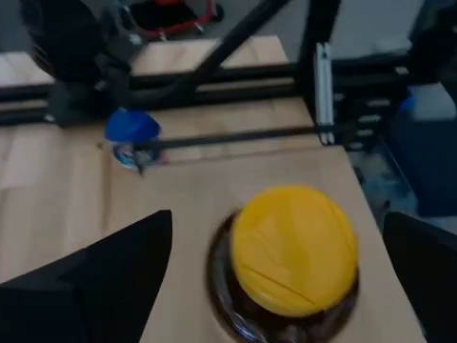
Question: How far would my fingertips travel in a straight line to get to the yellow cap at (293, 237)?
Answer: 0.8 cm

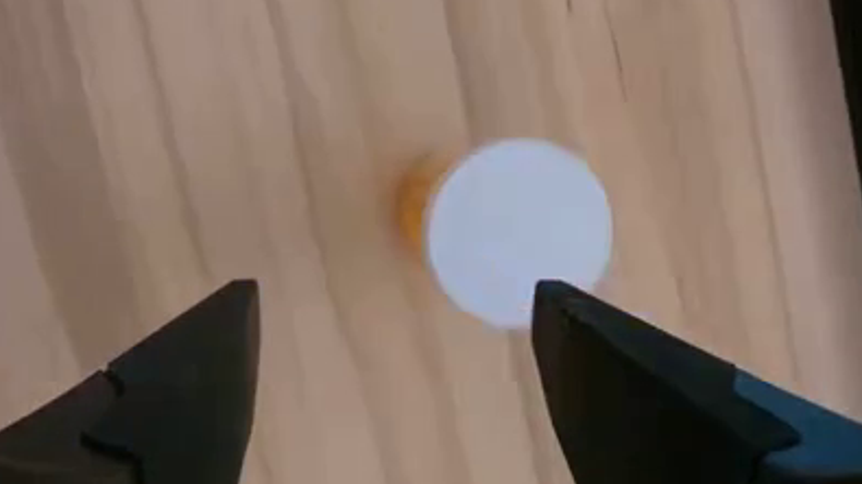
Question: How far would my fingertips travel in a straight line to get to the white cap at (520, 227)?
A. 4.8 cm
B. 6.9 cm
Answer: B

